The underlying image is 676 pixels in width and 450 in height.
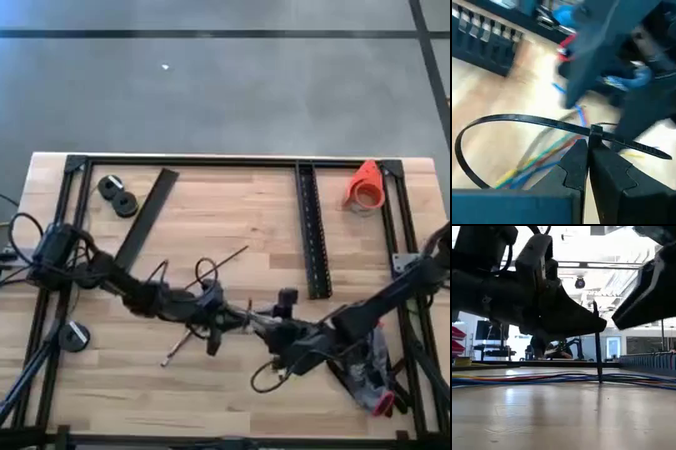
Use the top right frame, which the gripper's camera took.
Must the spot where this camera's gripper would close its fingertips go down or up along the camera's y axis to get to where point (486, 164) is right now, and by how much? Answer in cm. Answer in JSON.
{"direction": "down", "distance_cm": 2.2}

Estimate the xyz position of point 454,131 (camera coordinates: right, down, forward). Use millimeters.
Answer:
(-94, 17, 172)

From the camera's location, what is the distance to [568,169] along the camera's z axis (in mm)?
70

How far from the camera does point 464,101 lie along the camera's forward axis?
0.669 ft

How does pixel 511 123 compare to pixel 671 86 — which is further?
pixel 511 123

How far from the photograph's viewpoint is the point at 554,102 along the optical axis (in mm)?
272

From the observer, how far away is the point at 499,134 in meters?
0.19

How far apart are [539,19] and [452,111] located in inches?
13.45

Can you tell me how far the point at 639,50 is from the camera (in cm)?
14.5

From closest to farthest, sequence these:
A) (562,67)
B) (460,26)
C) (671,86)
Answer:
(671,86) → (460,26) → (562,67)

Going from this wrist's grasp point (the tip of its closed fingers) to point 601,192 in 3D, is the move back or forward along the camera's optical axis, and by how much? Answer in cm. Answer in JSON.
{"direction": "back", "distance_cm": 3.1}

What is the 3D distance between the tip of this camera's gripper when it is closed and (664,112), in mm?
64

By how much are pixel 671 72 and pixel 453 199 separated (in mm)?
151

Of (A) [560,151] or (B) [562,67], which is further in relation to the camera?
(B) [562,67]

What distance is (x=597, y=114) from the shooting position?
0.969 feet

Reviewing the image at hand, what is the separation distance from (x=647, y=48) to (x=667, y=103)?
42mm

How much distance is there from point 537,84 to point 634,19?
19.3cm

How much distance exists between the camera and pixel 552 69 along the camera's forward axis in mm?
347

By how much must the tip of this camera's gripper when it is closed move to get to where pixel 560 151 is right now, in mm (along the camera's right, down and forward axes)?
(-15, 21, 98)

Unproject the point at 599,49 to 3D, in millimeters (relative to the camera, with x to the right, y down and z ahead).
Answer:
(20, -34, 110)

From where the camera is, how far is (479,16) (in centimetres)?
26.9

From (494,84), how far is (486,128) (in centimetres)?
7.7

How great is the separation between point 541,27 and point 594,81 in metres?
0.38

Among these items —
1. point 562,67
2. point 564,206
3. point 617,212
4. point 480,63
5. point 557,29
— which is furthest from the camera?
point 557,29

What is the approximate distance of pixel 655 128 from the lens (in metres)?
0.34

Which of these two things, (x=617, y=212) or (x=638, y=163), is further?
(x=638, y=163)

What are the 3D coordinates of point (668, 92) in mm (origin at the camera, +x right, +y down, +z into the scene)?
(68, -13, 131)
